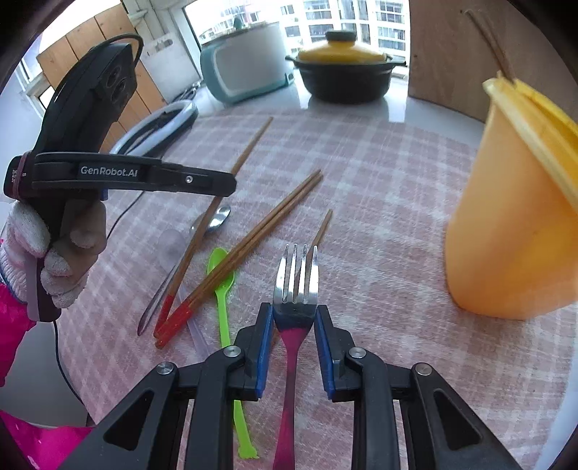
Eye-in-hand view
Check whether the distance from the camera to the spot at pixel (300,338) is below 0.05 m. No
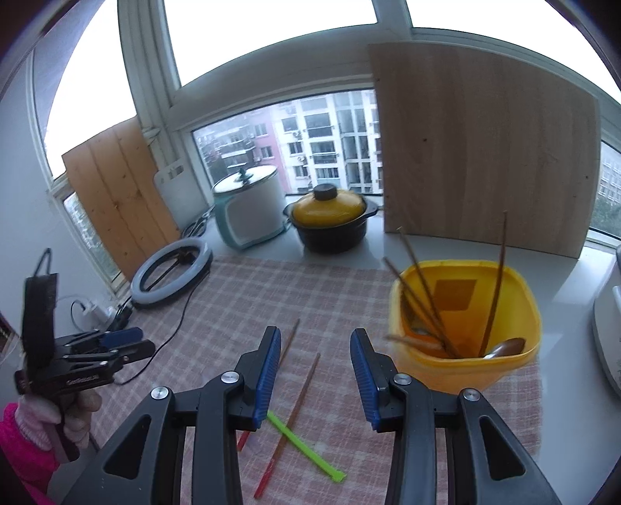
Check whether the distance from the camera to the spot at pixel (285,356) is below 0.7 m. Yes
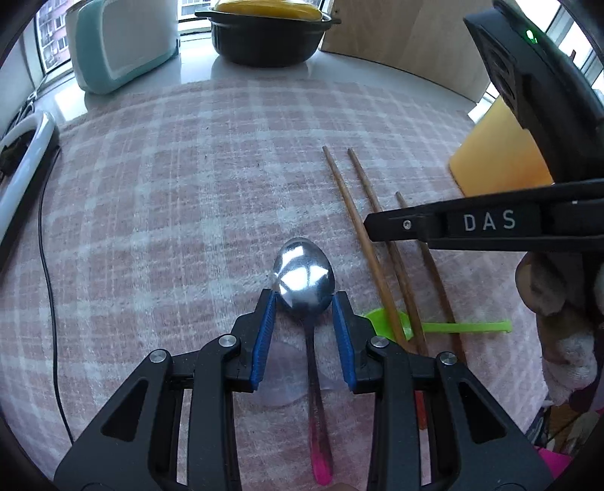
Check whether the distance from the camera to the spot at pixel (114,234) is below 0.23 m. Yes
